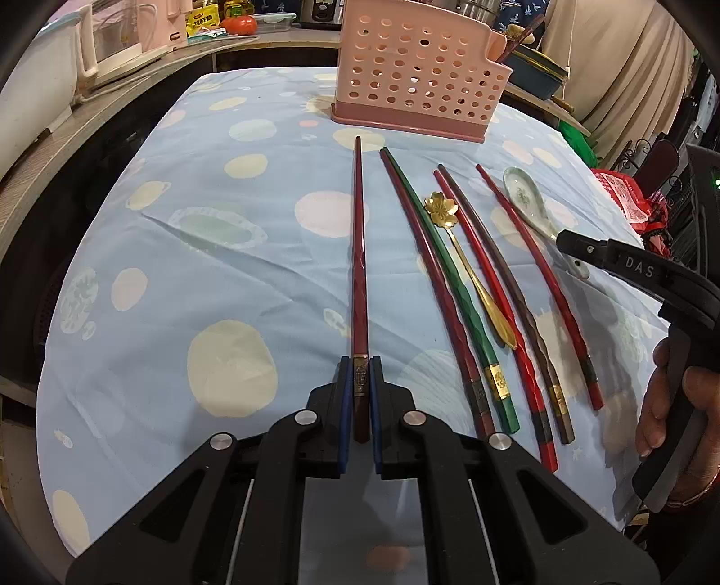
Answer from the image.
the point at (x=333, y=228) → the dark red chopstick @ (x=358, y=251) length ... 2.3 cm
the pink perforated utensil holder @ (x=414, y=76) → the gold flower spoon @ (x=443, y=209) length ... 15.2 cm
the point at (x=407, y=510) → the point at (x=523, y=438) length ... 7.2 cm
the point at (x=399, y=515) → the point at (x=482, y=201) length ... 22.6 cm
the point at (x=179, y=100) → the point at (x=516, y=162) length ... 48.0 cm
